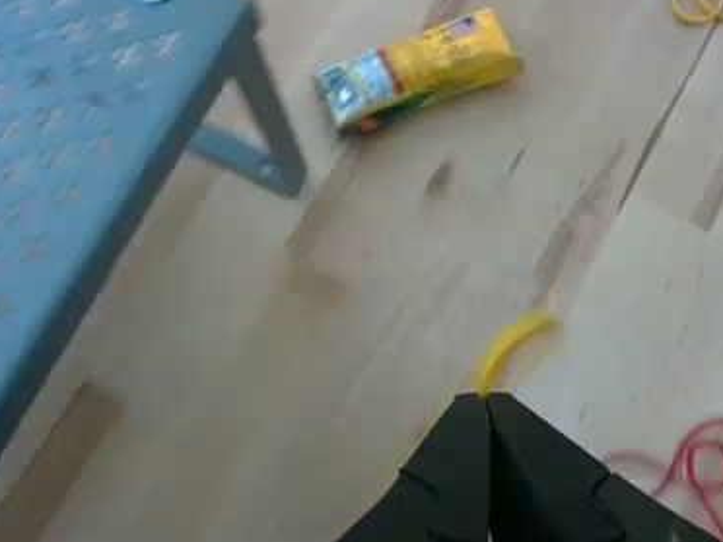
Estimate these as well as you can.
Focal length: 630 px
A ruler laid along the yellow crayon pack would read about 9.0 centimetres.
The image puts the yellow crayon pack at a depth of 29.4 centimetres.
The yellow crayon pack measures 3.2 centimetres across.
